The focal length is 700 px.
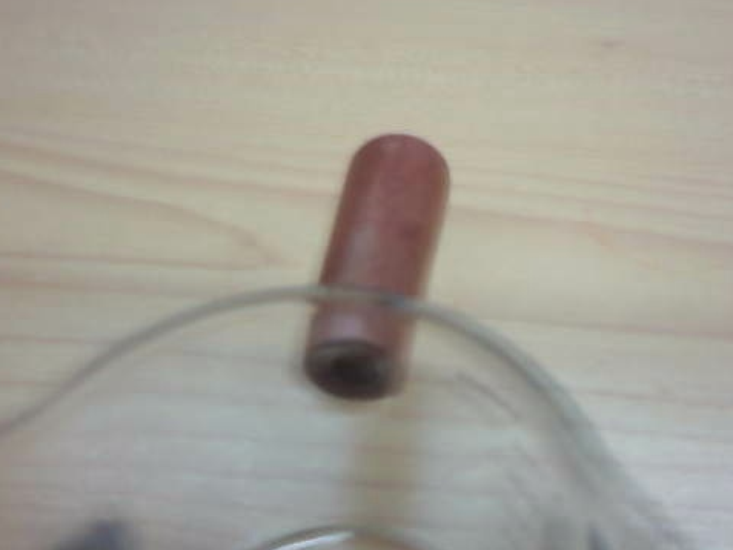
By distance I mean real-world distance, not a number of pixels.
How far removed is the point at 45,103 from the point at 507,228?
142mm

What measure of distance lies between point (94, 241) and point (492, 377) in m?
0.10

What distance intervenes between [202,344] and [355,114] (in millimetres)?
87

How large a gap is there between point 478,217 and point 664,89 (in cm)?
8.3

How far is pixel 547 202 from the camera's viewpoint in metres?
0.17

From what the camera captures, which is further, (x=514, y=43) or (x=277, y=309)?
(x=514, y=43)

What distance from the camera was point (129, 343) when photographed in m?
0.15

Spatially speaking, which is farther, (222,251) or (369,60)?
(369,60)

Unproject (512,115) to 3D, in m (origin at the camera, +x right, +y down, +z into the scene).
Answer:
(0.042, -0.046, 0.199)

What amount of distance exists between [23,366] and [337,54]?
13.5cm

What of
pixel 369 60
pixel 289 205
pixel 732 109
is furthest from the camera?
pixel 369 60

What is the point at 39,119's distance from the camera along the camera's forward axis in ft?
0.68

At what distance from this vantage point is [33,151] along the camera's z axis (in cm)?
19.6

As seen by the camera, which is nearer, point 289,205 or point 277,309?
point 277,309

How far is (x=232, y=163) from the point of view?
0.618 ft

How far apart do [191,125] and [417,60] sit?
0.07 meters

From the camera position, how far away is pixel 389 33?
236mm

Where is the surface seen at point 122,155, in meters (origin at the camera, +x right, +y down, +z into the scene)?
(-0.065, -0.032, 0.192)

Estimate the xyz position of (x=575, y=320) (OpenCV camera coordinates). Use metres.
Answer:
(0.044, 0.010, 0.146)

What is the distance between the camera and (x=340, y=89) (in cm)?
21.2

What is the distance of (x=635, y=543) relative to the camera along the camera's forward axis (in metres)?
0.11

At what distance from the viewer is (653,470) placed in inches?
4.79

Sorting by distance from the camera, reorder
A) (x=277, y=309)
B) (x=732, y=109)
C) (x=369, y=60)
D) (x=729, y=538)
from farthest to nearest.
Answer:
(x=369, y=60), (x=732, y=109), (x=277, y=309), (x=729, y=538)
